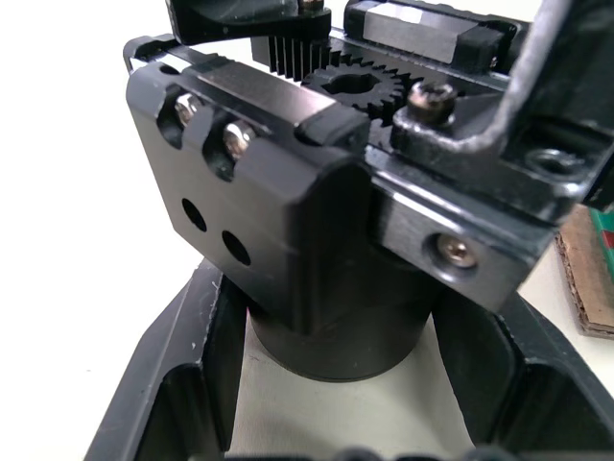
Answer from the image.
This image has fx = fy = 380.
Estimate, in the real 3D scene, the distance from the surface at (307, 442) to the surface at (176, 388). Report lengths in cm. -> 3.9
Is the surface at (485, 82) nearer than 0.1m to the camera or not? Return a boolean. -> True
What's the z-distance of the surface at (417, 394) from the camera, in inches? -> 3.5
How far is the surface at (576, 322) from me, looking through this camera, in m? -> 0.105
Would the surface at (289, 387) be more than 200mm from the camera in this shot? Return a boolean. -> False
